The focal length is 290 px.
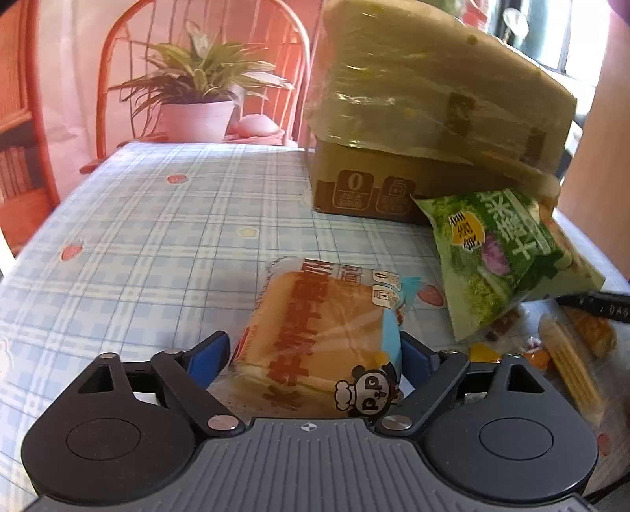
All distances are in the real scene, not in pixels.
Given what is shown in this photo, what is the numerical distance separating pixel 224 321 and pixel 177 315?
0.033 meters

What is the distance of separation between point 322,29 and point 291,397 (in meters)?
0.346

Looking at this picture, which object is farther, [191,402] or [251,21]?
[251,21]

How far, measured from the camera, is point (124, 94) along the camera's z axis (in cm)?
38.5

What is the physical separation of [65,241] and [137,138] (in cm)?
33.7

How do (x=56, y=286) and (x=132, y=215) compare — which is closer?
(x=56, y=286)

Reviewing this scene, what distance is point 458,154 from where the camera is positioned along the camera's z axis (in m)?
0.245

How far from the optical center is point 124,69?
0.353 m

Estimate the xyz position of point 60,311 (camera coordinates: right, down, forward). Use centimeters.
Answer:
(-18.6, 3.4, 15.9)

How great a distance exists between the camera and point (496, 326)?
0.672 feet

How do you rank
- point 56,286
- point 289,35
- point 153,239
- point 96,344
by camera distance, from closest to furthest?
point 96,344, point 56,286, point 153,239, point 289,35

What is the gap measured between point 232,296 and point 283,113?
1.566 feet

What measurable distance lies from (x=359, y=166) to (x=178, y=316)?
7.90 inches

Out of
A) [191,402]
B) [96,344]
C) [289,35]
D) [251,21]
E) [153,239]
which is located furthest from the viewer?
[289,35]

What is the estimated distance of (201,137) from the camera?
49.9 cm

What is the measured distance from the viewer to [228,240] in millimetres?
248

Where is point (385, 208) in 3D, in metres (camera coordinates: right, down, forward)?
(0.079, -0.060, 0.293)

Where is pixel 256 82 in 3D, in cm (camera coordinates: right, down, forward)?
(-10.0, -34.8, 47.5)

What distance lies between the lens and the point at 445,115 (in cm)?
22.1

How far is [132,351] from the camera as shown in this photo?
0.503 ft

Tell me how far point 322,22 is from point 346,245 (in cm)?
25.5

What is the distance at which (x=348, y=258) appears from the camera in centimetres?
25.0
